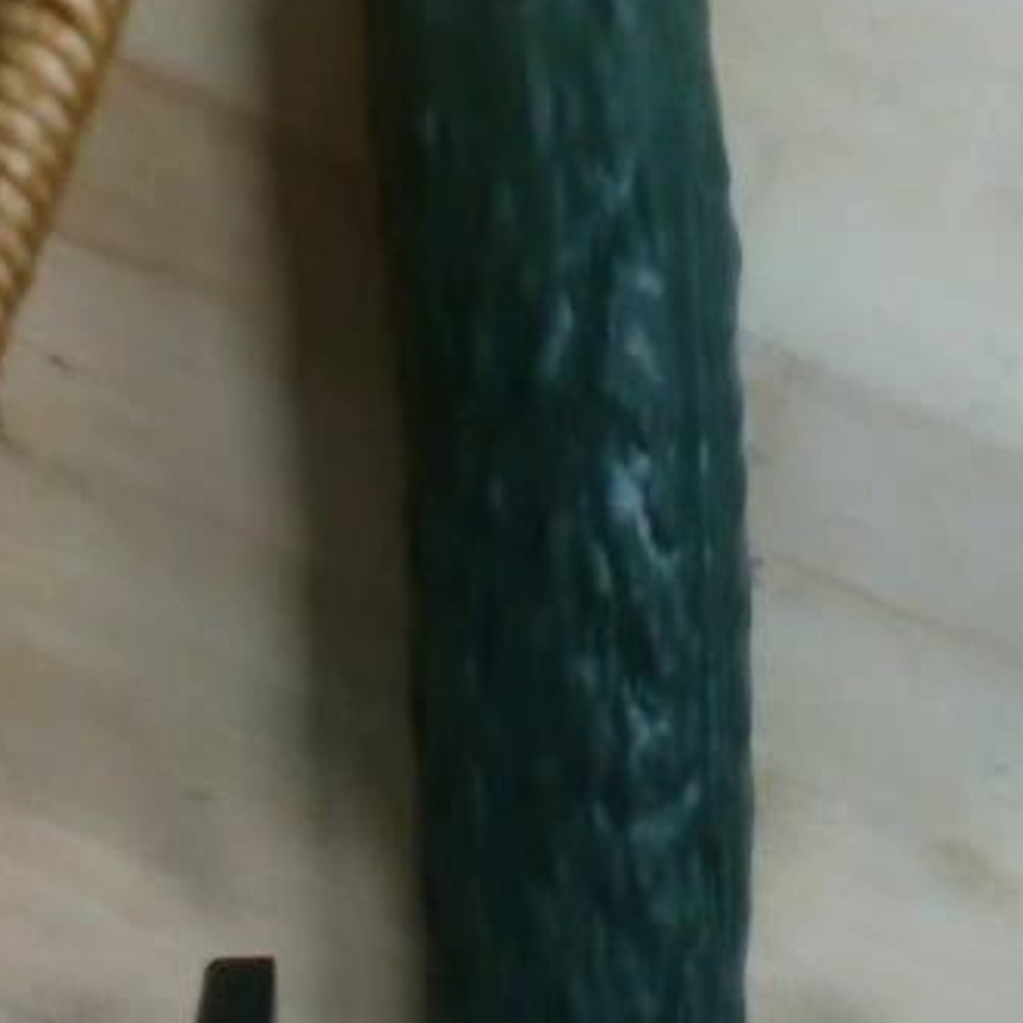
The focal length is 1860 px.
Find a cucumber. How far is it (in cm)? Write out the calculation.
Pixel: (545, 112)
Edges: (415, 628), (748, 606)
Size in pixels = √((748 - 415)² + (628 - 606)²) = 334 px
Actual size ≈ 3.6 cm
Distance = focal length · actual size / size in pixels = 1860 · 3.6 / 334 = 20.0 cm
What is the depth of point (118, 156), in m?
0.232
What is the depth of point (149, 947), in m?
0.226
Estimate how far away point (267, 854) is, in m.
0.228
